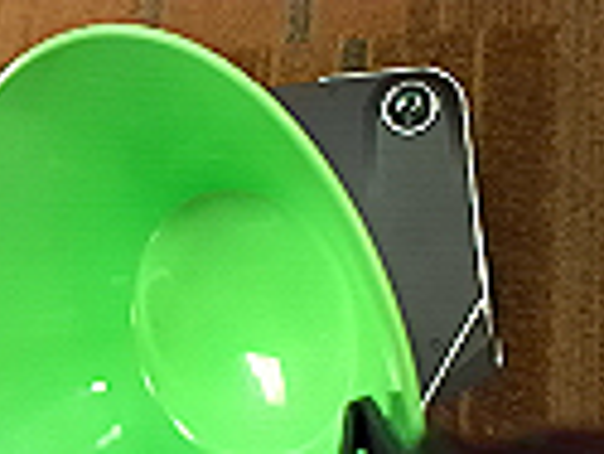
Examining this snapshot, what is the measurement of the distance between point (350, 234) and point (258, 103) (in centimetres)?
4.6

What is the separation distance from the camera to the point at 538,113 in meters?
0.66

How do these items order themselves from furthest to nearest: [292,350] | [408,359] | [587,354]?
[587,354]
[292,350]
[408,359]

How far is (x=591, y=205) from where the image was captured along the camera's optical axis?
629 millimetres

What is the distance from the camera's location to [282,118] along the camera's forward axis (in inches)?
4.88

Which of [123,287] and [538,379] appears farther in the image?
[538,379]

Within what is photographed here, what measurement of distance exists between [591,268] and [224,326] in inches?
25.06

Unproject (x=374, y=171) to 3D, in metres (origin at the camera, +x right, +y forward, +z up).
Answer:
(0.084, 0.504, 0.064)

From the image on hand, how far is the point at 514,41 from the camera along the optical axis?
2.250ft

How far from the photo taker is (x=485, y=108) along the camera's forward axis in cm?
68.5

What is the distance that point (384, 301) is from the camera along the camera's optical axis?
120mm

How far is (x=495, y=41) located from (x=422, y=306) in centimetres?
48.4

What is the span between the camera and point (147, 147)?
0.17m

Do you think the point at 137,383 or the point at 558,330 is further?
the point at 558,330

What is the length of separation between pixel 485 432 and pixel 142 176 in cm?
65.7

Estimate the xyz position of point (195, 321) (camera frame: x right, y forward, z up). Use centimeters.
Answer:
(-4.2, 17.4, -3.7)

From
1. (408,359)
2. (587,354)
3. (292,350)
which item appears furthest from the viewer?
(587,354)

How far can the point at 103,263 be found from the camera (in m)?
0.18

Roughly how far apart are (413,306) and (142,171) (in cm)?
36.4

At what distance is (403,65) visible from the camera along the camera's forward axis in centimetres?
73.3

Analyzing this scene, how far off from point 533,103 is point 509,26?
0.448 ft

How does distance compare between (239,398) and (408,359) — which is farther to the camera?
(239,398)

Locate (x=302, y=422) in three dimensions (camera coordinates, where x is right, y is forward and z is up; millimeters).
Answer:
(0, 157, -70)
